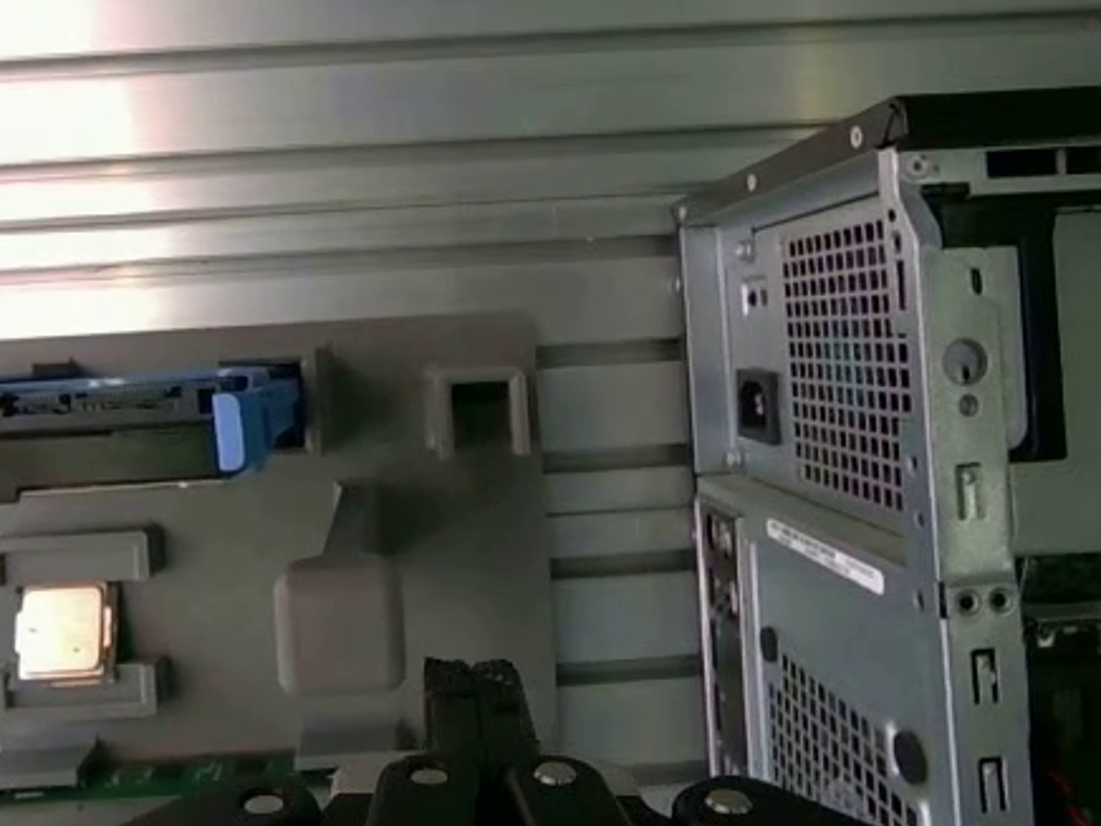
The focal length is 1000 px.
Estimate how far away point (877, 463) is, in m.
0.256
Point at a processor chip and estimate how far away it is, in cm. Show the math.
Location: (64, 622)
Opposite edges: (16, 634), (112, 634)
Span in pixels = 112 - 16 = 96 px
Actual span ~ 3.4 cm
Distance from the camera = focal length * actual span / span in pixels = 1000 * 3.4 / 96 = 35.4 cm
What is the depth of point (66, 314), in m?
0.373
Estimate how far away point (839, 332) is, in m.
0.273
